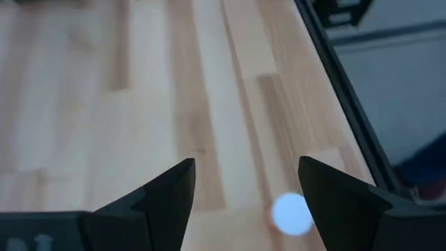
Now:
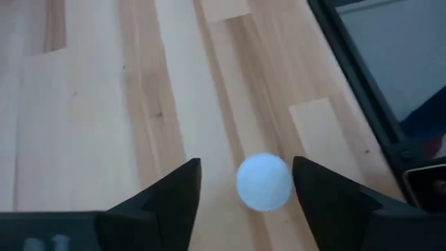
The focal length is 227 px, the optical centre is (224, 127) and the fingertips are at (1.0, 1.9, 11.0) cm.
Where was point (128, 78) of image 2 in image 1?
[177, 118]
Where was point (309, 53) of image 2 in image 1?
[324, 109]
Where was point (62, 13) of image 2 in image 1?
[127, 58]
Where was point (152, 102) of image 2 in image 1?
[196, 139]
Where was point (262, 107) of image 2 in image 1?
[286, 152]
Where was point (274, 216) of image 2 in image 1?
[291, 241]
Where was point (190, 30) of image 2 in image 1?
[229, 83]
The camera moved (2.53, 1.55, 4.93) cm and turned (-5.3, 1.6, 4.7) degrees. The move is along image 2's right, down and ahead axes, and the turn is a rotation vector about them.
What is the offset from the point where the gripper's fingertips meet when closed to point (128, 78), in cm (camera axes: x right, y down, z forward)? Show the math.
In image 1: (177, 118)
Lens distortion: small
Without the rotation = (177, 118) rotated by (5.3, -1.6, -4.7) degrees = (169, 101)
Shift in x = 169 - 128 = 41 px
Pixels from centre = 169 - 224 = -55 px
Depth = (focal length * move right - pixels from centre * move ahead) / shift = (227 * 2.53 - (-55) * 4.93) / 41 = (574.31 - (-271.15)) / 41 = 845.46 / 41 = 20.6 cm
Right of the camera = (x - centre x) * depth / focal length = (128 - 224) * 20.6 / 227 = -8.7 cm
Down from the camera = (y - centre y) * depth / focal length = (78 - 127) * 20.6 / 227 = -4.4 cm
From the fingertips = (right, down, depth) - fingertips = (-8.7, -4.4, 20.6) - (1.0, 1.9, 11.0) = (-9.7, -6.3, 9.6) cm
Between the fingers? no
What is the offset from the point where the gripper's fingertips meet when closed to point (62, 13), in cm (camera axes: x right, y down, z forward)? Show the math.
In image 1: (127, 58)
Lens distortion: small
Without the rotation = (127, 58) rotated by (5.3, -1.6, -4.7) degrees = (110, 42)
Shift in x = 110 - 62 = 48 px
Pixels from centre = 110 - 224 = -114 px
Depth = (focal length * move right - pixels from centre * move ahead) / shift = (227 * 2.53 - (-114) * 4.93) / 48 = (574.31 - (-562.02)) / 48 = 1136.33 / 48 = 23.7 cm
Right of the camera ≈ -17.2 cm
Down from the camera ≈ -12.1 cm
From the fingertips = (right, down, depth) - fingertips = (-17.2, -12.1, 23.7) - (1.0, 1.9, 11.0) = (-18.2, -14.0, 12.7) cm
Between the fingers? no
